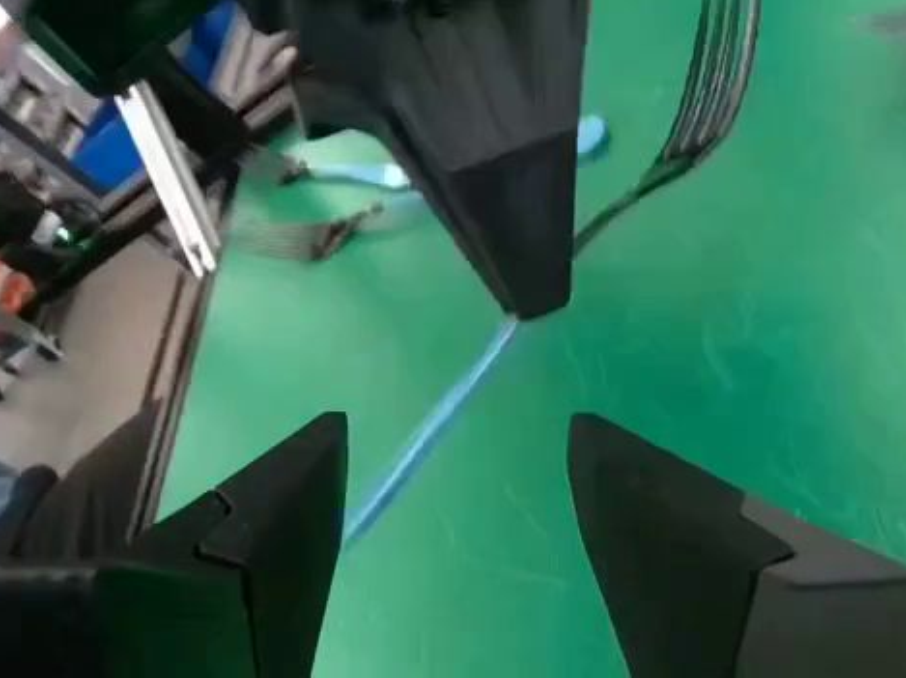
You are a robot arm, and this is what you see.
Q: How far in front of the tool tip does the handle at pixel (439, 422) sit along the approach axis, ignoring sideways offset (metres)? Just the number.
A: 0.103
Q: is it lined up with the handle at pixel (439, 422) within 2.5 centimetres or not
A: No
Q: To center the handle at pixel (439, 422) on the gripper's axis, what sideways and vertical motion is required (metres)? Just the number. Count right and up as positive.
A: [0.001, -0.052]
